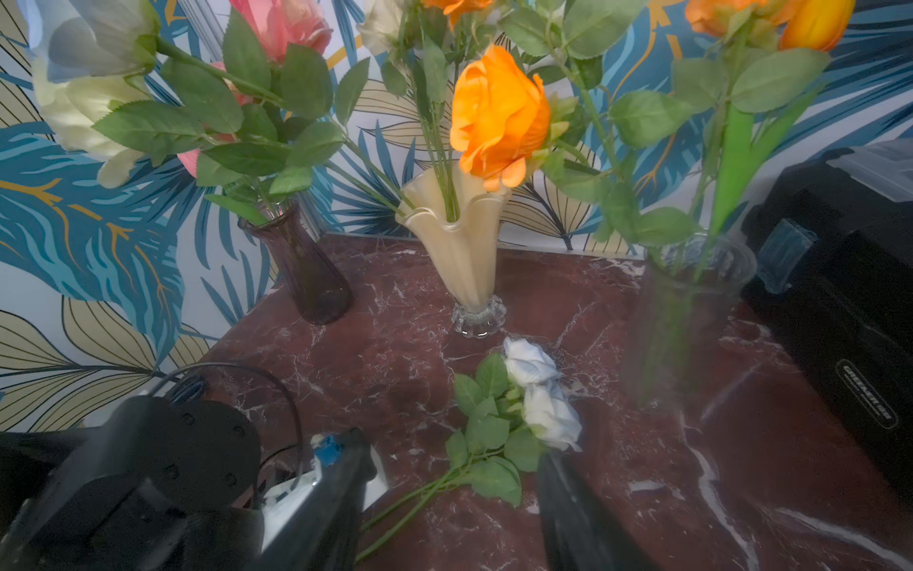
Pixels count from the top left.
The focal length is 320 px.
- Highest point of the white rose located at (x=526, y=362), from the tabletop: 6.3 centimeters
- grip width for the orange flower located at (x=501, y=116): 6.1 centimeters
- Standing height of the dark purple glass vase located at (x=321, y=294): 19.7 centimeters
